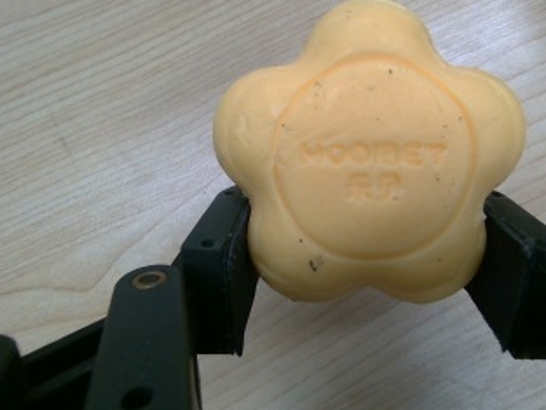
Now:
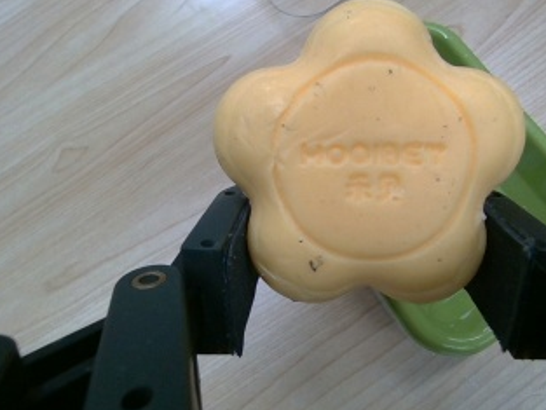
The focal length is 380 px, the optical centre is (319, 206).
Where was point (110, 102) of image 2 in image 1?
out of view
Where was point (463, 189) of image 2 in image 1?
moved
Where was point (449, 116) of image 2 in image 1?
moved
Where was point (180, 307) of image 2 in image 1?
on the gripper
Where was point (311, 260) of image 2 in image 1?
moved
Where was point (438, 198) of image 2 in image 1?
moved
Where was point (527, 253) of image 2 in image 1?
on the gripper
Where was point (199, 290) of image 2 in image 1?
on the gripper
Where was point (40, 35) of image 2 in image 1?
out of view
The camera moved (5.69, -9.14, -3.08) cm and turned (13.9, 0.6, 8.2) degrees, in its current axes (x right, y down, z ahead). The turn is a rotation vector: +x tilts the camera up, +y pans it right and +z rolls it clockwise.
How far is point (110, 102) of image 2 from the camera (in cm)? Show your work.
Match in image 1: out of view, so can't triangulate
Estimated depth ≈ 21.0 cm
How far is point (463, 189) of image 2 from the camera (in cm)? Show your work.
Match in image 1: it moved, so can't triangulate
Estimated depth ≈ 6.4 cm
